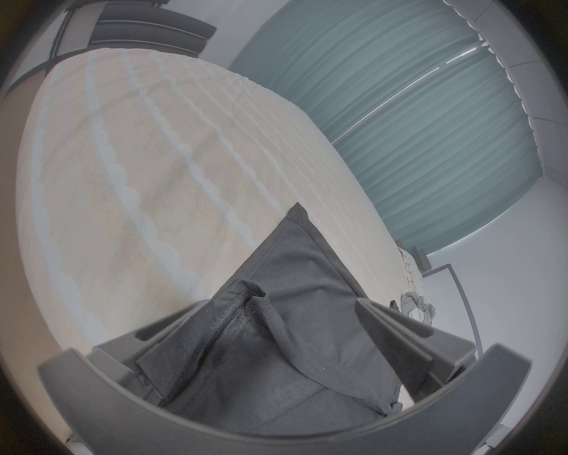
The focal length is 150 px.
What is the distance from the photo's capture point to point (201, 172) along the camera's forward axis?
15.7 centimetres

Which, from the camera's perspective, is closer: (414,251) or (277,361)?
(277,361)

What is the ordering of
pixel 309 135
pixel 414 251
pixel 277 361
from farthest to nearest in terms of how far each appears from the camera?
pixel 414 251 → pixel 309 135 → pixel 277 361

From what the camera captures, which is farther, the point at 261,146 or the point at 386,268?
the point at 386,268

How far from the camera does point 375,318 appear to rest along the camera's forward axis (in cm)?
6.9

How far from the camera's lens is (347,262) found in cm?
31.4

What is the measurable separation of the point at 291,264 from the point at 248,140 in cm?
23.1

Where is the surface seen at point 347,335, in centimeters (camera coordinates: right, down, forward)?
(10.1, 16.9, 20.0)

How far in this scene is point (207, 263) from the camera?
0.404 feet

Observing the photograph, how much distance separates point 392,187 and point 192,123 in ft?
5.420

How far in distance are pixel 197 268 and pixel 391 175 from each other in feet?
5.463

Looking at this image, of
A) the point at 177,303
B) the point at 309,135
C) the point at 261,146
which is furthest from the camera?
the point at 309,135

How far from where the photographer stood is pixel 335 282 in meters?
0.236

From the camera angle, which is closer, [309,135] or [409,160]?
[309,135]

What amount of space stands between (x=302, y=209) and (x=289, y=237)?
0.058m

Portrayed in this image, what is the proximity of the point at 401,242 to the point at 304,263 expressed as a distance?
1840 mm

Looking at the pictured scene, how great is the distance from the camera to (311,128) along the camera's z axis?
82.8 centimetres

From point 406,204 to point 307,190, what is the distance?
5.020 feet

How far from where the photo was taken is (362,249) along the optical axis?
1.404ft

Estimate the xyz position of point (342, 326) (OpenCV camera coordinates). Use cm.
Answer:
(8.9, 15.1, 20.1)

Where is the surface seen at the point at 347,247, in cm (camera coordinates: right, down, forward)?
(15.0, 4.7, 34.5)

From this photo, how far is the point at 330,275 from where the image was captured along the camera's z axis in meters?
0.234

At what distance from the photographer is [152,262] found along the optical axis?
0.091 metres
